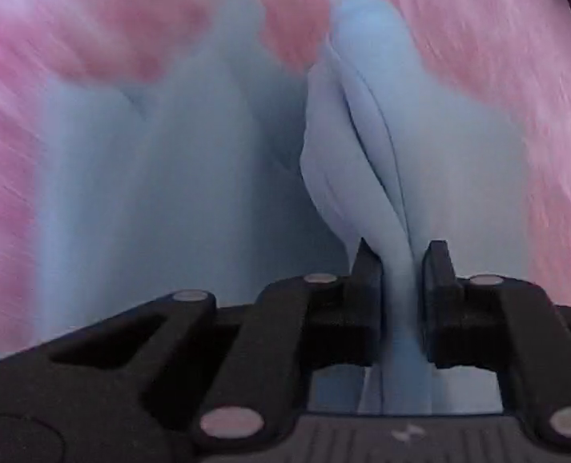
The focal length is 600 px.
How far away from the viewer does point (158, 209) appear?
205 millimetres

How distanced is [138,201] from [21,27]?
0.256 feet

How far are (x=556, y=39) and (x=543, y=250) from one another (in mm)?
455

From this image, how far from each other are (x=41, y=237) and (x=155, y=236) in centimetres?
3.9

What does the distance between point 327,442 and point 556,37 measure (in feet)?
2.768

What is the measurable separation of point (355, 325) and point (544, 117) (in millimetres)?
581

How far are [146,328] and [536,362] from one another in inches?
2.33

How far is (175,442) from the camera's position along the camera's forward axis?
2.65 inches

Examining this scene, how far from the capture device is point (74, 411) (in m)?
0.069

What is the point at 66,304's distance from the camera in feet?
0.582

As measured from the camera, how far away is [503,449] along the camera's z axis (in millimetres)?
60

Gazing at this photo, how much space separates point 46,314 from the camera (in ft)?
0.572

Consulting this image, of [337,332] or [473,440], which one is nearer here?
[473,440]

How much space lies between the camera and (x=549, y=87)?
65.4cm

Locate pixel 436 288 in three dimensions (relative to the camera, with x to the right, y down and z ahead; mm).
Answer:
(28, 11, 111)

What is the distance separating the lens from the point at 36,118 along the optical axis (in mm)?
193

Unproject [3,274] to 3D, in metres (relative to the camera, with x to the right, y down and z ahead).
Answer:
(-0.086, 0.016, 0.169)

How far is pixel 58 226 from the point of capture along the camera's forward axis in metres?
0.185

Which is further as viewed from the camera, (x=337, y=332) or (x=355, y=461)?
(x=337, y=332)

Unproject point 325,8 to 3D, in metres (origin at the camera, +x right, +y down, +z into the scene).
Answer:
(0.023, -0.142, 0.368)
